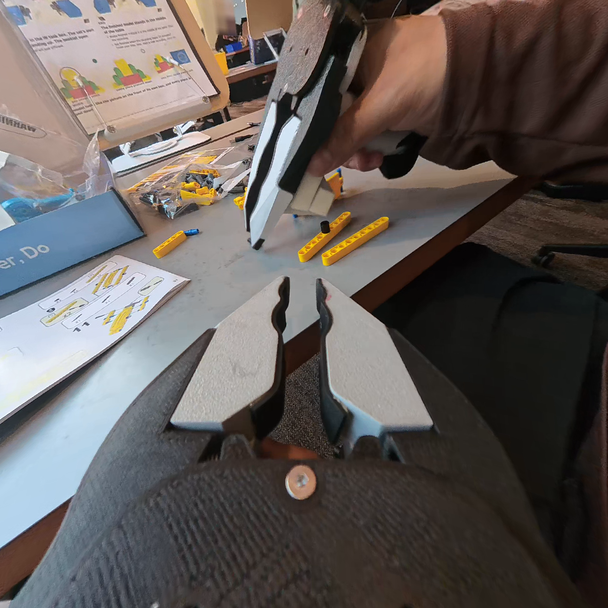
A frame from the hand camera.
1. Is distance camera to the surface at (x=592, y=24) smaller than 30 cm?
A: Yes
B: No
A
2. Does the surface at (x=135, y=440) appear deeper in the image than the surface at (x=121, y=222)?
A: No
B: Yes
A
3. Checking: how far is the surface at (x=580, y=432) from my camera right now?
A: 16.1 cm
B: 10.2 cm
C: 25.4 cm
A
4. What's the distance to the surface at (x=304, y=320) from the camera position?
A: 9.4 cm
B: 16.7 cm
B
